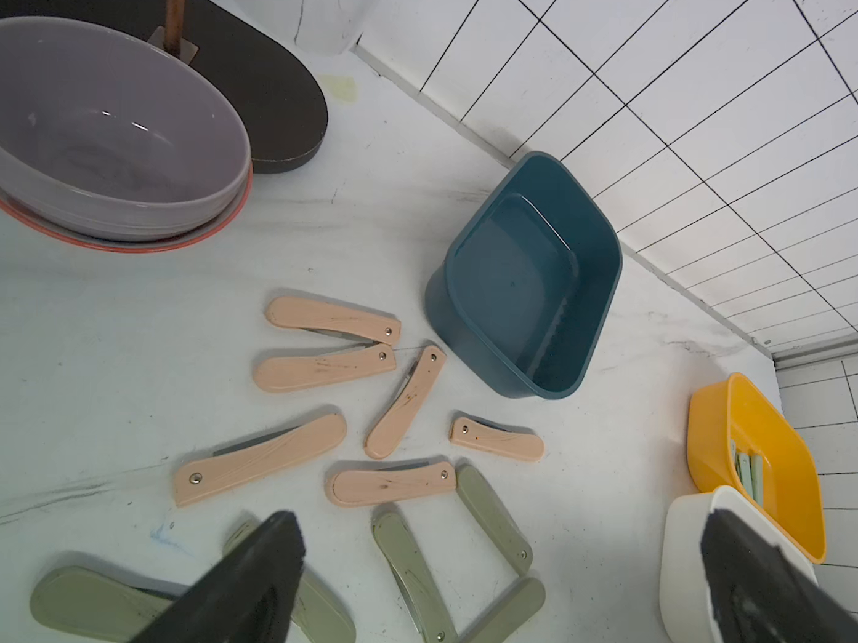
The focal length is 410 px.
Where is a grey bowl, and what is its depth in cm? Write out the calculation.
Position in the image: (91, 124)
Endpoints: (46, 218), (136, 38)
Size in pixels = √((136 − 46)² + (218 − 38)²) = 201 px
Actual size ≈ 10.7 cm
Distance from the camera = focal length × actual size ÷ size in pixels = 410 × 10.7 ÷ 201 = 21.8 cm
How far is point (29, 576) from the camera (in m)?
0.196
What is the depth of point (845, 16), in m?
0.377
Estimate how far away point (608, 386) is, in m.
0.491
